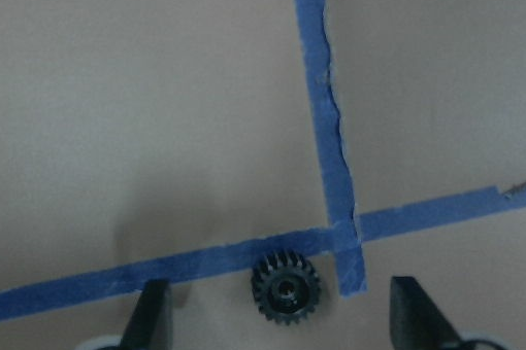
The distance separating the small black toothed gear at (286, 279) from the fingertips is 0.9 centimetres.
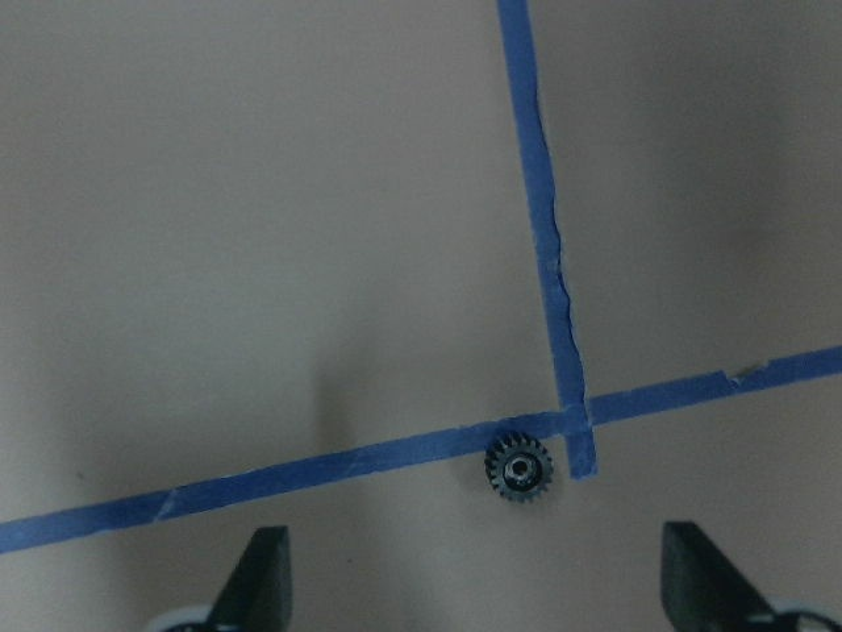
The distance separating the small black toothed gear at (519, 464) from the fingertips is 4.9 centimetres.
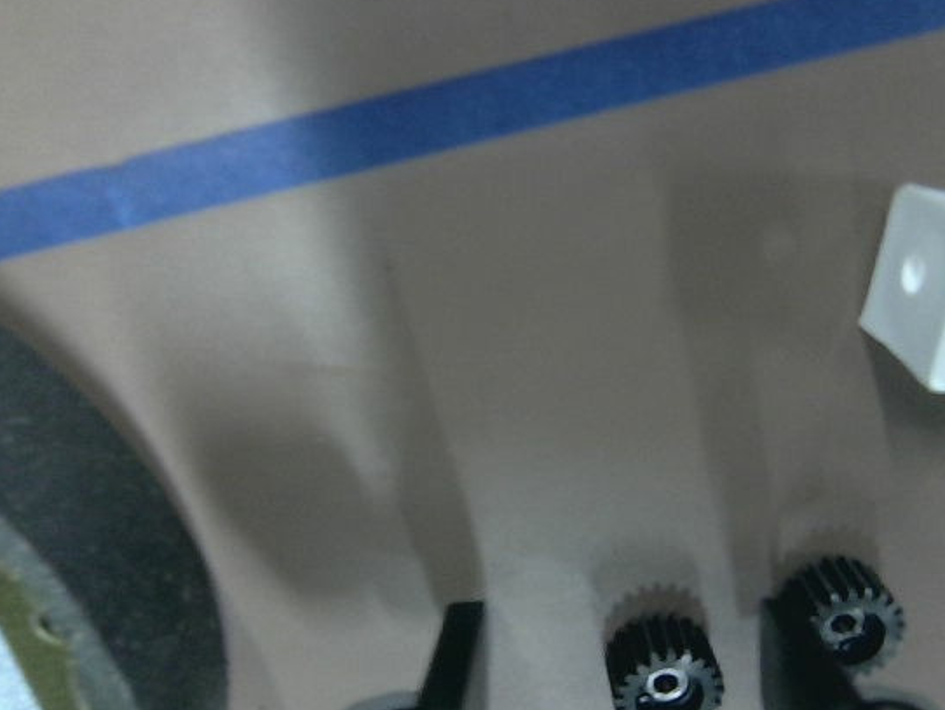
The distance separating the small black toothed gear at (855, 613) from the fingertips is 4.5 centimetres.
